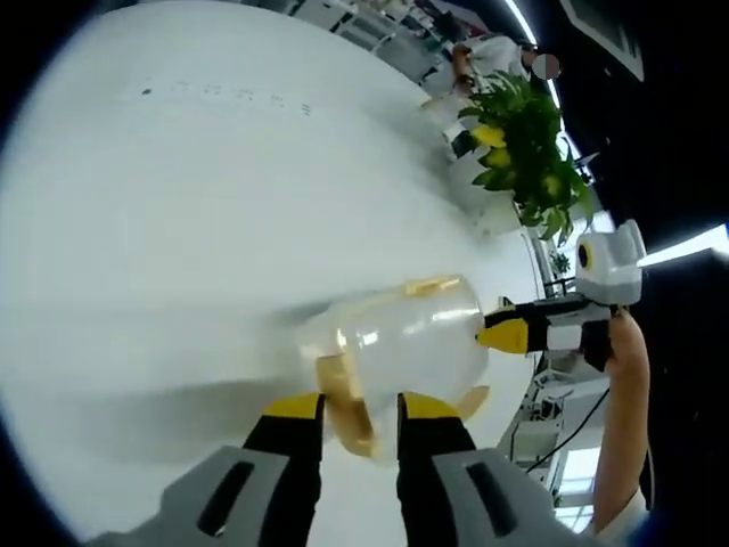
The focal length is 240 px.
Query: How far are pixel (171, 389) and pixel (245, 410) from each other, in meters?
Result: Approximately 0.053 m.
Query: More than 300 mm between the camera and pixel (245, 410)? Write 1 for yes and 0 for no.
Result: 0
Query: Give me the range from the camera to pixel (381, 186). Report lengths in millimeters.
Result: Around 295 mm.
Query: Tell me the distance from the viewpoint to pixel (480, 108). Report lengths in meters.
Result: Around 0.344 m.
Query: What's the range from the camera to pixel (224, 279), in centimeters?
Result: 14.8 cm.
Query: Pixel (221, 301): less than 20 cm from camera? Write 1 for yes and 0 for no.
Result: 1
